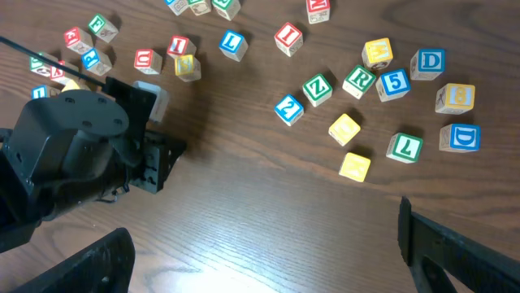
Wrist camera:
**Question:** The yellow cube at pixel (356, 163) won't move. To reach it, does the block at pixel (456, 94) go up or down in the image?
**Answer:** down

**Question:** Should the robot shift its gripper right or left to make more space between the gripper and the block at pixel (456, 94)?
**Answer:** left

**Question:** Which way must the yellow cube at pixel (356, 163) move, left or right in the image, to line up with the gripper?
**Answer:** left

